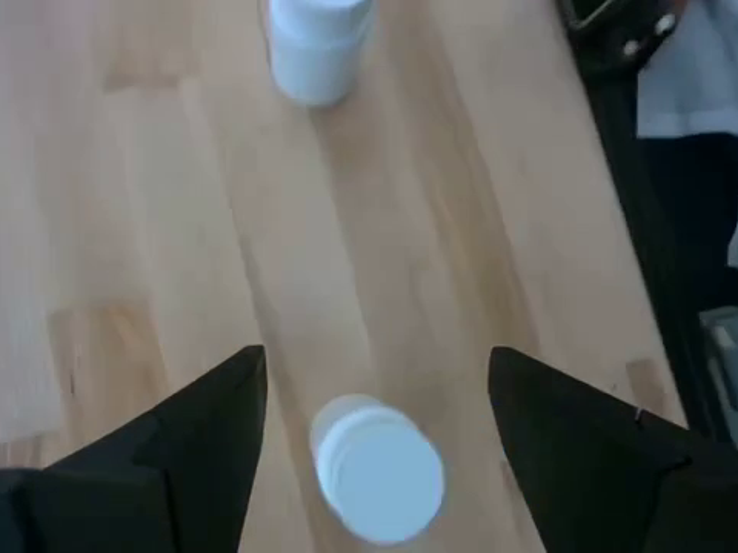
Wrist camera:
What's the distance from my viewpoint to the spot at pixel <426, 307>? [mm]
It's about 261 mm away.
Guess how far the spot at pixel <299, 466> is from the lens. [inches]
Maybe 9.3 in.
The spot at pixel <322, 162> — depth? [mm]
It's 259 mm away.
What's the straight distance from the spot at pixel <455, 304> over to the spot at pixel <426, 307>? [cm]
The distance is about 1.6 cm.
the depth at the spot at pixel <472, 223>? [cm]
Close to 27.3 cm.
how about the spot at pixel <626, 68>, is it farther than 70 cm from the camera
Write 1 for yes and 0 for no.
0
